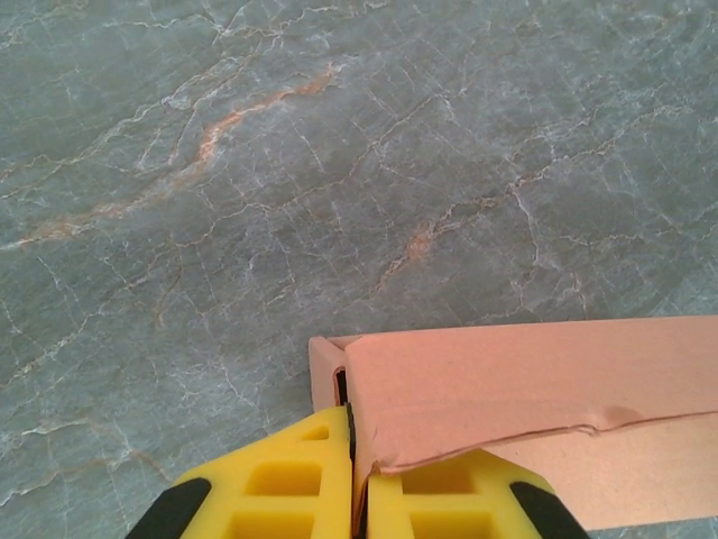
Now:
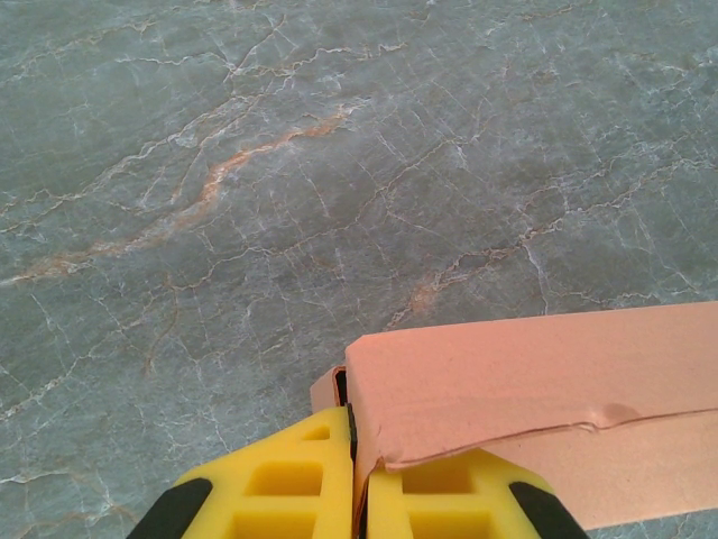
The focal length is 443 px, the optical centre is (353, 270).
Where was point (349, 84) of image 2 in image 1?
[337, 42]
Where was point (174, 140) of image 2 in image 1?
[167, 103]
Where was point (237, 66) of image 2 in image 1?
[225, 28]
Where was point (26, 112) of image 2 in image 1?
[17, 79]
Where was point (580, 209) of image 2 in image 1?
[566, 157]
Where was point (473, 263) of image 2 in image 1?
[466, 211]
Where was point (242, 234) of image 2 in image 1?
[241, 191]
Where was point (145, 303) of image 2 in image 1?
[149, 261]
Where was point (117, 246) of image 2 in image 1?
[118, 207]
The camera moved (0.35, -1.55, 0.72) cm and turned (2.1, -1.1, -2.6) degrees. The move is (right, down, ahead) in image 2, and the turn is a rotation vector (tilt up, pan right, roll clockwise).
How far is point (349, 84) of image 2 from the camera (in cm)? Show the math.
Same point in image 1: (337, 42)
Lens distortion: small
With the camera's turn undone = (337, 42) rotated by (-2.1, 1.1, 2.6) degrees = (356, 62)
Shift in y = 62 - 84 = -22 px
Pixels from centre = 62 - 270 = -208 px
Depth = (focal length · move down - pixels from centre · move ahead) / shift = (443 · (-1.55) - (-208) · 0.72) / (-22) = (-686.65 - (-149.76)) / (-22) = -536.89 / (-22) = 24.4 cm
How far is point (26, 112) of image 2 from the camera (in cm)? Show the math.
Same point in image 1: (17, 79)
Lens distortion: small
With the camera's turn undone = (17, 79) rotated by (-2.1, 1.1, 2.6) degrees = (44, 86)
Shift in y = 86 - 112 = -26 px
Pixels from centre = 86 - 270 = -184 px
Depth = (focal length · move down - pixels from centre · move ahead) / shift = (443 · (-1.55) - (-184) · 0.72) / (-26) = (-686.65 - (-132.48)) / (-26) = -554.17 / (-26) = 21.3 cm
